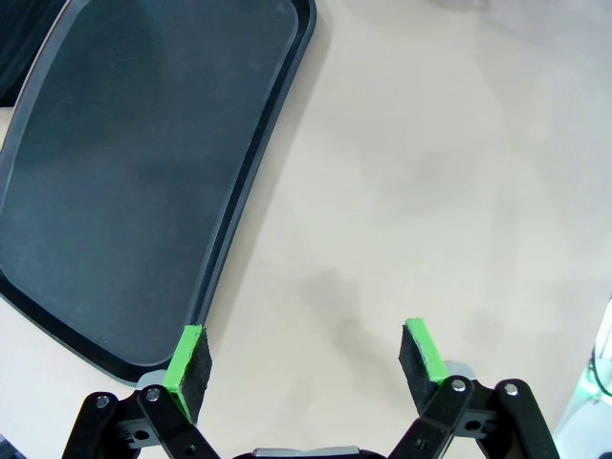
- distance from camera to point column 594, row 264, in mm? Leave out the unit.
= 208
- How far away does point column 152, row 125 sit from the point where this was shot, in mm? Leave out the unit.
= 232
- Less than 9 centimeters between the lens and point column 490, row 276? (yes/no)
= No.
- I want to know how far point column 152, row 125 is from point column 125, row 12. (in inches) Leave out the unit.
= 5.1
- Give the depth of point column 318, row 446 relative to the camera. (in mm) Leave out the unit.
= 224
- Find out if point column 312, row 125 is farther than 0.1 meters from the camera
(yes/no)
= Yes.
